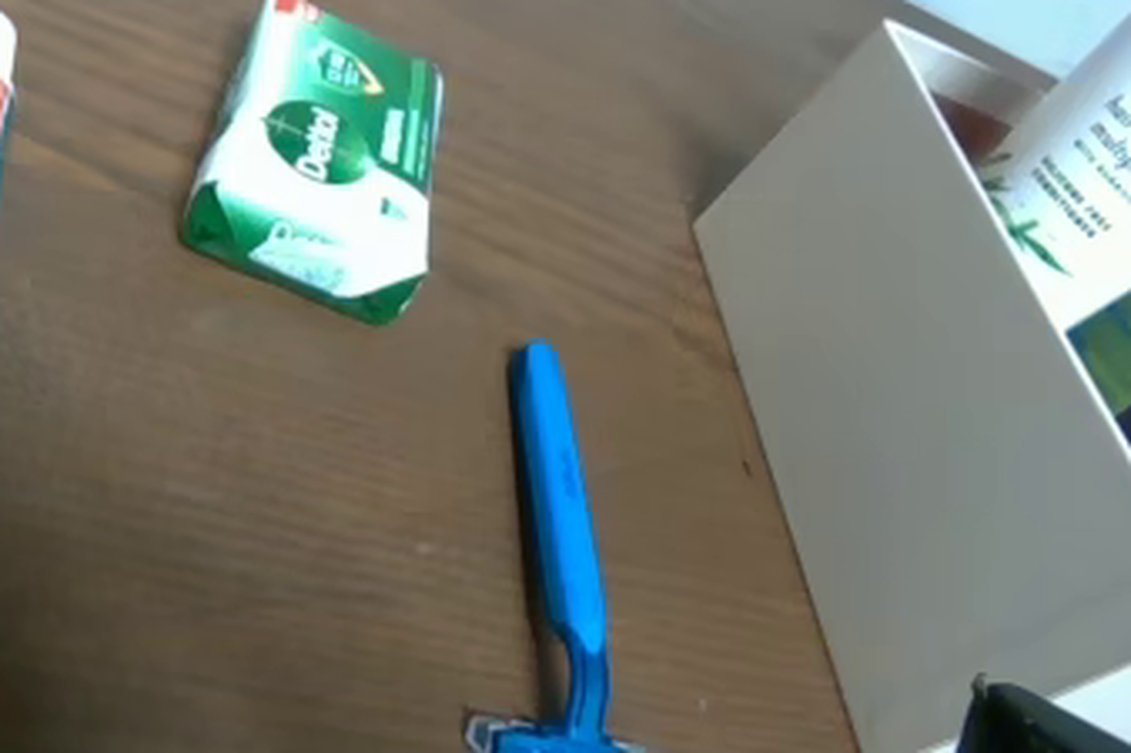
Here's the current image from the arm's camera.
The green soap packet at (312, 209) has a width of 0.05 meters.
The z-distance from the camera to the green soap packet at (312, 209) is 0.25 meters.
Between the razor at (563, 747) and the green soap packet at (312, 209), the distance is 0.13 meters.
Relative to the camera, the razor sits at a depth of 0.22 meters.
